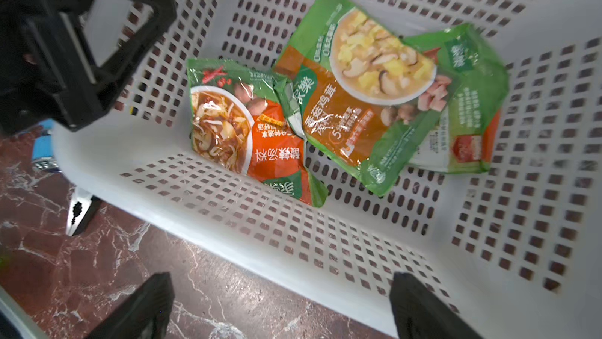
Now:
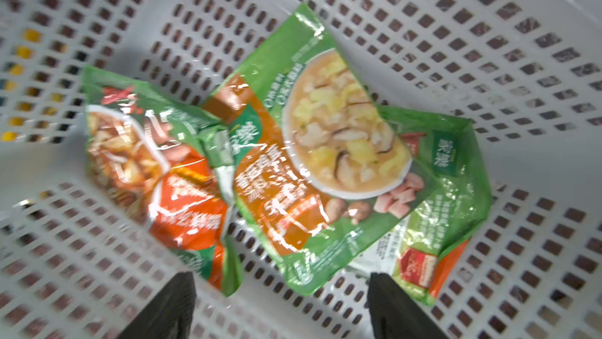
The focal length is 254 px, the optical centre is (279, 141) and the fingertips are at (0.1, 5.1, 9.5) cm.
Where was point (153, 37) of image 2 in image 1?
[222, 39]
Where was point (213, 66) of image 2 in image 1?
[268, 47]
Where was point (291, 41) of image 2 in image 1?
[323, 12]
